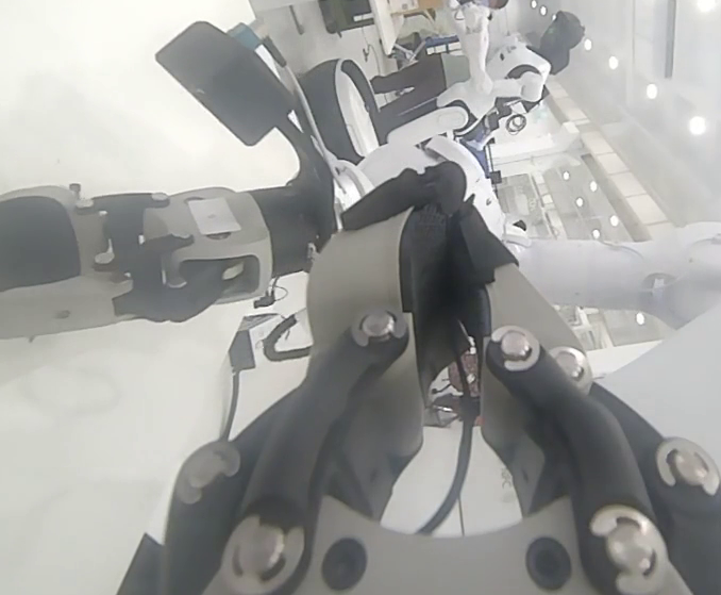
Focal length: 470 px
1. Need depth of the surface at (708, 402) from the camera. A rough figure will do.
13 in
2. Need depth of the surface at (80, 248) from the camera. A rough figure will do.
10 in
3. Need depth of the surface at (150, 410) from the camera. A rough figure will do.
17 in
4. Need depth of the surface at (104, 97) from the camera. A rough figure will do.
16 in
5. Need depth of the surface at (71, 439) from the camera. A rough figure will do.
15 in
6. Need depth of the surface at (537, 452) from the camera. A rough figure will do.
3 in
